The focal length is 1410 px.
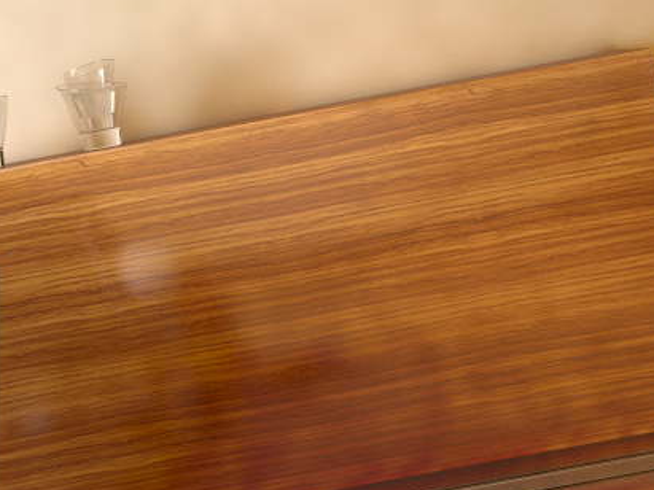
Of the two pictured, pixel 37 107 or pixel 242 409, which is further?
pixel 37 107

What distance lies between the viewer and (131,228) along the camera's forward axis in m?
3.01

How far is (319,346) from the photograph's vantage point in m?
3.03

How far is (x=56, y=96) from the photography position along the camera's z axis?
3423 mm

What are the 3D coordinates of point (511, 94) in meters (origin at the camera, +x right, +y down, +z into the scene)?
(0.39, -0.32, 2.94)

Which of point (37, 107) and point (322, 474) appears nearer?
point (322, 474)

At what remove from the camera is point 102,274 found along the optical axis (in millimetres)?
3026

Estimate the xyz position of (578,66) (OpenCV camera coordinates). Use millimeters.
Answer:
(529, -377, 2921)

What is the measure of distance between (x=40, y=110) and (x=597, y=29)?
4.47 ft

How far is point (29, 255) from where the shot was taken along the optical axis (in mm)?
3029

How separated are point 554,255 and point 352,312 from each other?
45cm

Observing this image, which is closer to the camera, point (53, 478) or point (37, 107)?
point (53, 478)

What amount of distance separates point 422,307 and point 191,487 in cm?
63

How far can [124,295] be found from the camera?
3030 millimetres

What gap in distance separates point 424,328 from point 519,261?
25cm

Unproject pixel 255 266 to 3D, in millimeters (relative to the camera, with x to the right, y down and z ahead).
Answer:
(-151, 44, 3010)

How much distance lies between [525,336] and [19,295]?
108cm

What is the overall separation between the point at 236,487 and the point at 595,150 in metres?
1.06

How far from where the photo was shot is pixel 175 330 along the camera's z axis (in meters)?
3.03

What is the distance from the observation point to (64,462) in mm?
3083

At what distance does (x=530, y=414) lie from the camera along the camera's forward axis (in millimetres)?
3023
